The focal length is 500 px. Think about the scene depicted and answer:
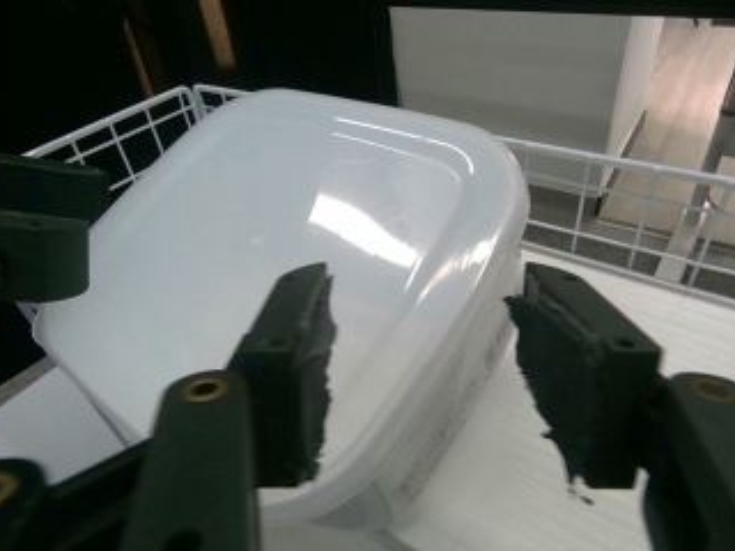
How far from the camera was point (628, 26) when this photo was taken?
1229 mm

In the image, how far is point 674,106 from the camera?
217.9 cm

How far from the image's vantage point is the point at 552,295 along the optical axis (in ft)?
0.304

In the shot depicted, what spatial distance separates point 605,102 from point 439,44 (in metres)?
0.507

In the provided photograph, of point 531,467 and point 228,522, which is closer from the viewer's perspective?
point 228,522

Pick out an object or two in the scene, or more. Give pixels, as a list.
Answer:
- container (334,230)

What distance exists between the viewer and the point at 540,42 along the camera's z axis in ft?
4.420

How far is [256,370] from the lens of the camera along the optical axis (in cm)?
7.1

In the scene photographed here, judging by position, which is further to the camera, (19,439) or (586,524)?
(19,439)

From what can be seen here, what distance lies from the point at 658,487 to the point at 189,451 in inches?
2.57

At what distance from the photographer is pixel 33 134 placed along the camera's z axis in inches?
43.68

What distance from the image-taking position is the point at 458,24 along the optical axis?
4.656 ft

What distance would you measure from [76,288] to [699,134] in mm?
2397

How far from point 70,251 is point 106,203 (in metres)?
0.078

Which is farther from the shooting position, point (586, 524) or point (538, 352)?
point (586, 524)

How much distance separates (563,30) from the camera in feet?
4.268

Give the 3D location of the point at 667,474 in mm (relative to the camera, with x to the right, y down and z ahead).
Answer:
(42, 28, 69)

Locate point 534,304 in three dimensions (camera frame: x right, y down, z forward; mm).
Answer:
(32, 6, 95)
